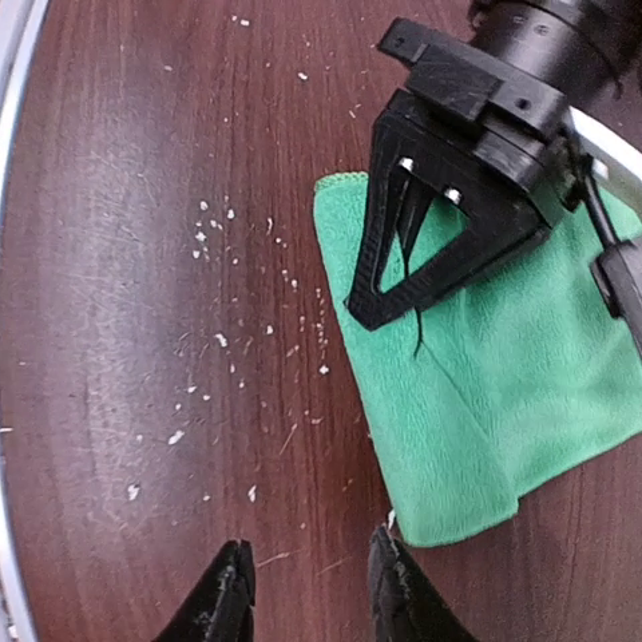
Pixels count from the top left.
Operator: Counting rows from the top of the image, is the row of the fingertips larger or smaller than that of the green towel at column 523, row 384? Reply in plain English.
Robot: The row number is larger for the fingertips.
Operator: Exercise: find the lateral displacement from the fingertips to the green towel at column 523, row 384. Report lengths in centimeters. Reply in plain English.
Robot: Centering the tool tip on the green towel at column 523, row 384 calls for a sideways translation of 9.7cm to the right.
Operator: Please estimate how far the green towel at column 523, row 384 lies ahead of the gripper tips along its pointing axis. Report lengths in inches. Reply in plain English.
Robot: For the fingertips to be even with the green towel at column 523, row 384, the arm must advance 3.9in.
